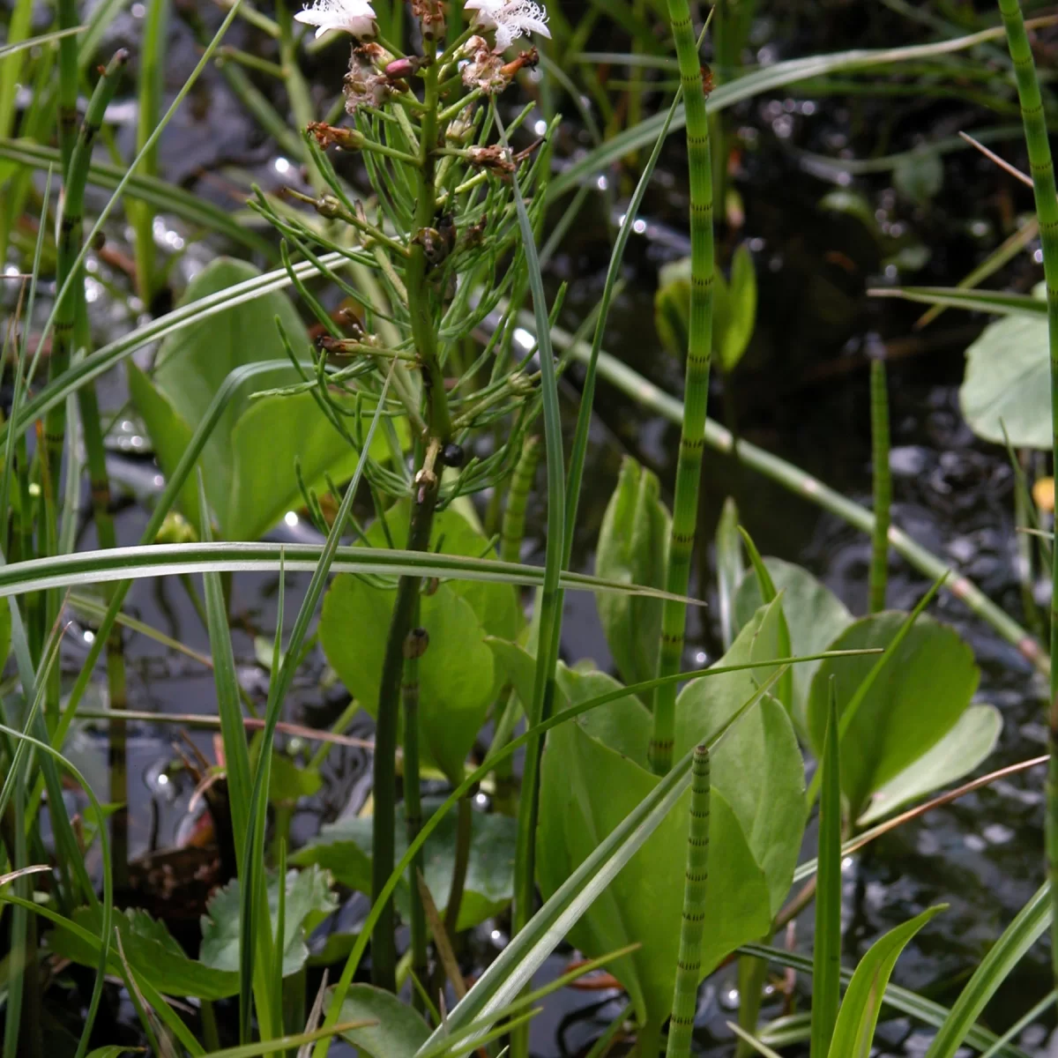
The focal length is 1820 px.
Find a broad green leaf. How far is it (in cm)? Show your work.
Pixel: (655, 873)
Edges: (639, 1016), (763, 615)
Size in pixels = sqrt((763 - 639)**2 + (1016 - 615)**2) = 420 px
True size ~ 10.3 cm
Distance from the camera = focal length * true size / size in pixels = 1820 * 10.3 / 420 = 44.6 cm
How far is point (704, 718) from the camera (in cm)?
46.2
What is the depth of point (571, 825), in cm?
44.9
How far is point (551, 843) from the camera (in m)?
0.458
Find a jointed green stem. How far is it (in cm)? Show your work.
Pixel: (880, 487)
Edges: (876, 612), (878, 360)
Size in pixels = sqrt((878 - 876)**2 + (612 - 360)**2) = 252 px
True size ~ 7.6 cm
Distance from the camera = focal length * true size / size in pixels = 1820 * 7.6 / 252 = 54.9 cm
